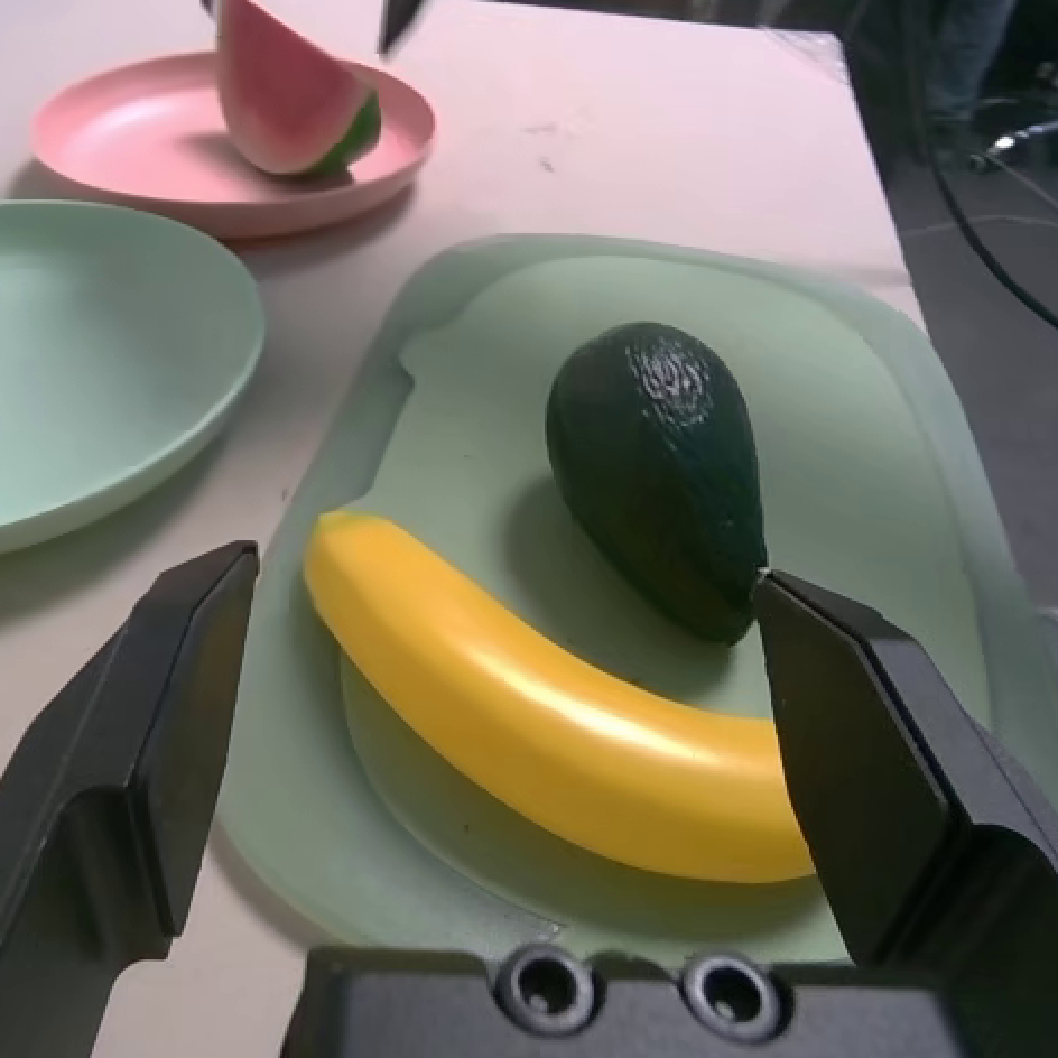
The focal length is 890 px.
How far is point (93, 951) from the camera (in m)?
0.083
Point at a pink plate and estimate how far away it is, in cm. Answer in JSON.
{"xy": [135, 133], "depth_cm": 45.3}
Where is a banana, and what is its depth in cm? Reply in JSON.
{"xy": [664, 785], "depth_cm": 18.1}
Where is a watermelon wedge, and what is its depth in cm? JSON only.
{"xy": [301, 113], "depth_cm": 39.8}
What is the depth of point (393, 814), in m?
0.204
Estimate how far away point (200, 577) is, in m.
0.109
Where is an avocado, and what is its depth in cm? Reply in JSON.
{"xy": [648, 424], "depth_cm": 22.8}
